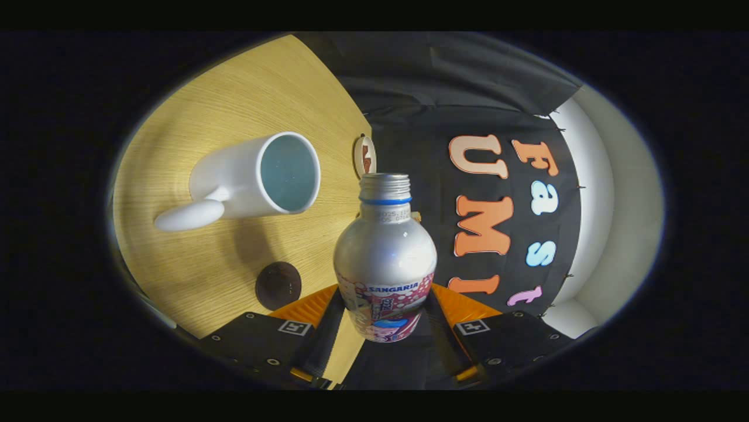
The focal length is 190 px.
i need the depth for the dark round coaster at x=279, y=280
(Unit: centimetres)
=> about 25 centimetres
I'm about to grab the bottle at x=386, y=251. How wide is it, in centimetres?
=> about 6 centimetres
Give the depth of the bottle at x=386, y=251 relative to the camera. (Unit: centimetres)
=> about 10 centimetres
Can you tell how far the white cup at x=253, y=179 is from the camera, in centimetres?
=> about 10 centimetres
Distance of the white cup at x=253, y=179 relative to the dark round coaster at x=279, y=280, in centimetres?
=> about 22 centimetres
